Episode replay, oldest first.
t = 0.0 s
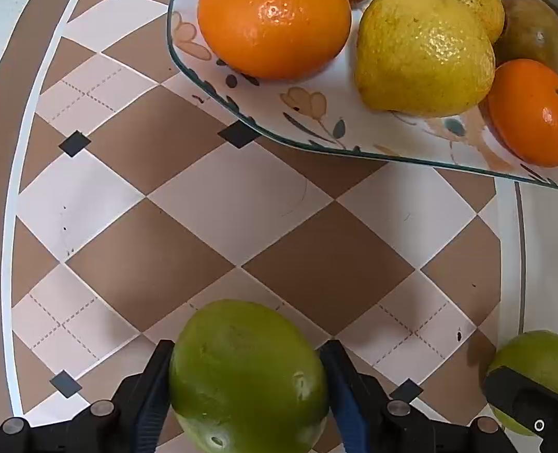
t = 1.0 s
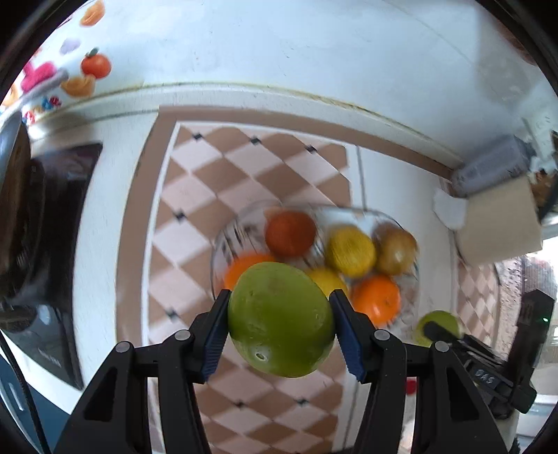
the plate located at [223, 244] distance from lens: 23 centimeters
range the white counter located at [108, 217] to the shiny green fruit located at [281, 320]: 28 centimeters
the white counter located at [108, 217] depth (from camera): 22 centimeters
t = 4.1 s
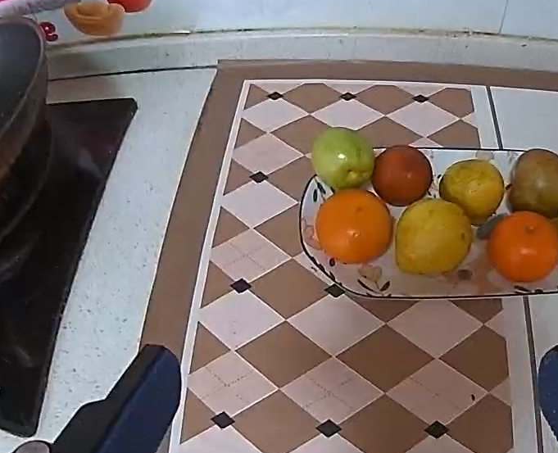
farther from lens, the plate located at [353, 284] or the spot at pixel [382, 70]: the spot at pixel [382, 70]
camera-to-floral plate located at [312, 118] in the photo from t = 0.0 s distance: 13 centimeters
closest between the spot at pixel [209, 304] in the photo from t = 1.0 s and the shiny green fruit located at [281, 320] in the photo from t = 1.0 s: the shiny green fruit located at [281, 320] in the photo from t = 1.0 s
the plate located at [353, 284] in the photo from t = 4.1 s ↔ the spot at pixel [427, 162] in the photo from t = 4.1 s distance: 13 centimeters
